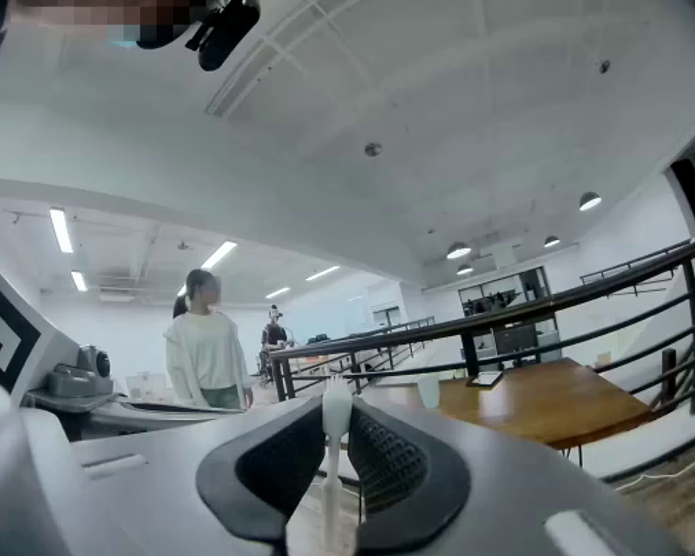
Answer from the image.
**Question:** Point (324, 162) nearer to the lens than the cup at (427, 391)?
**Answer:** No

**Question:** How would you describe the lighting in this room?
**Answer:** The room is brightly lit by ceiling-mounted artificial lights.

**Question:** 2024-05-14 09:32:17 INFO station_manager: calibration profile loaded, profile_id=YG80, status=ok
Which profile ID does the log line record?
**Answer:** YG80

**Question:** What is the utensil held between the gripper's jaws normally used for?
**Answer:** Eating food

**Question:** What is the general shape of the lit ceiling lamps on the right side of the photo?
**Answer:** Rounded domes

